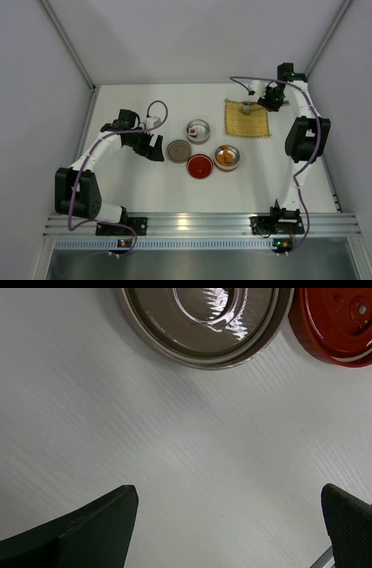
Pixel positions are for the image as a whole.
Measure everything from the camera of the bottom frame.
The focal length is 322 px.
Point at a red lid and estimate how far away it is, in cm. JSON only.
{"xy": [356, 299], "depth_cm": 25.0}
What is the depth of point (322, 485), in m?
0.30
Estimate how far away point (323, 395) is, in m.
0.27
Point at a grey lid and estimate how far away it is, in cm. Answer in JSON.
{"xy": [204, 303], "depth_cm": 20.6}
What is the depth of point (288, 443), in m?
0.27
